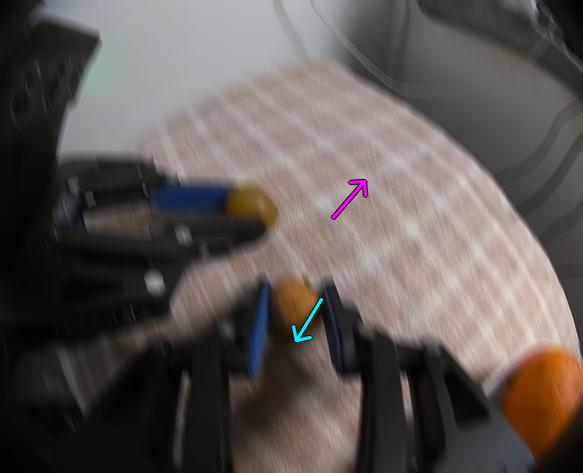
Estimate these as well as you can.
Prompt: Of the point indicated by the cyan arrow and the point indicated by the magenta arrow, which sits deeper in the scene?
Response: The point indicated by the magenta arrow.

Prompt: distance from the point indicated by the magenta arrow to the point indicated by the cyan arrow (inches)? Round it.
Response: 5 inches.

